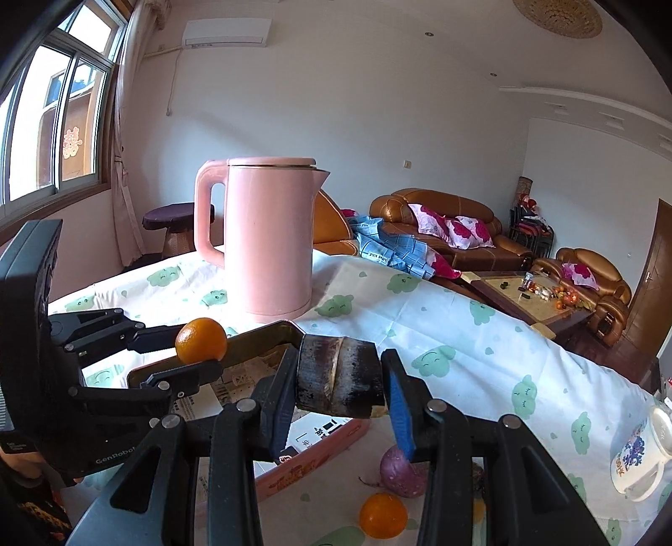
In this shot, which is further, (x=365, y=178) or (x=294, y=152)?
(x=365, y=178)

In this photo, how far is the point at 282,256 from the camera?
0.329 metres

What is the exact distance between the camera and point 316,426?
0.220 metres

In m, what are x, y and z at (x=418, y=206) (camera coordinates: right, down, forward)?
(0.788, -0.833, 2.405)

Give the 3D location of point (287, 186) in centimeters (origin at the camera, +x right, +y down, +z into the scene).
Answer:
(-6.3, -12.3, 28.8)

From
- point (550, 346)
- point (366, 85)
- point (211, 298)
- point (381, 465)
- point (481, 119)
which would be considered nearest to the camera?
point (381, 465)

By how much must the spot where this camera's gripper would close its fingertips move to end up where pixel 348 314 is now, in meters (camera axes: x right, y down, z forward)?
(0.013, 0.003, 0.269)

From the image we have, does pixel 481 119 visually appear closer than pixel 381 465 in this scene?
No

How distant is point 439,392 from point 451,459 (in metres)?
0.258

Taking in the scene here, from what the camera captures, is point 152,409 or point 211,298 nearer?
point 152,409

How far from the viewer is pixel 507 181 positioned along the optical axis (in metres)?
3.254

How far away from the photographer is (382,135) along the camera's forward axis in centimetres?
235.4

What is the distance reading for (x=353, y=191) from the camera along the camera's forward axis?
8.353ft

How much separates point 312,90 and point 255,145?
0.782 m

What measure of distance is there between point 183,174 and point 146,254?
2.588 feet

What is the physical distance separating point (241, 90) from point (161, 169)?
39.56 inches

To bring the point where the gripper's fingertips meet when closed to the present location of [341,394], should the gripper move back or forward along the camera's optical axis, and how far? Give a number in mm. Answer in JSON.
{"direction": "back", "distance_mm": 34}

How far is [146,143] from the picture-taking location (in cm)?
152.9

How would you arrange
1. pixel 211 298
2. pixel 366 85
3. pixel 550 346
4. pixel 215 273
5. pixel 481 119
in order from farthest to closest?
pixel 481 119 > pixel 366 85 > pixel 215 273 > pixel 211 298 > pixel 550 346

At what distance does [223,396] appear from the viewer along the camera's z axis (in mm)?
232

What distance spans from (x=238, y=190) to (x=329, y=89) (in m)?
2.454

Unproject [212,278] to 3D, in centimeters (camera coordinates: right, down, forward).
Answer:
(-23.4, -2.0, 43.5)

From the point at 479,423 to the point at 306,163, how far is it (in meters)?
0.317

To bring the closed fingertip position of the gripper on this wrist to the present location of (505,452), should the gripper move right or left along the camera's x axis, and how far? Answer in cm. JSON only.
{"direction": "right", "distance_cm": 4.6}

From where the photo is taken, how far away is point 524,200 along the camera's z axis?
309.9 cm

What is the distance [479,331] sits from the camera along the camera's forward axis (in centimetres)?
32.9

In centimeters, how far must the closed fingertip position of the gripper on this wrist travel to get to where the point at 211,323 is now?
9.5
